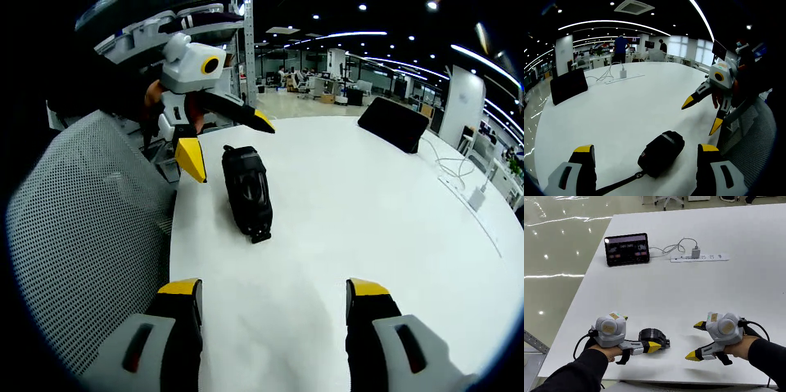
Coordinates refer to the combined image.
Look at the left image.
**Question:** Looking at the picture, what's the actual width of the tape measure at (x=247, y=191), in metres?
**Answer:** 0.05m

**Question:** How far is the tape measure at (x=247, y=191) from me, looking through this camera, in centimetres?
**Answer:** 18cm

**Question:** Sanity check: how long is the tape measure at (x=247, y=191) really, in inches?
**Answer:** 4in

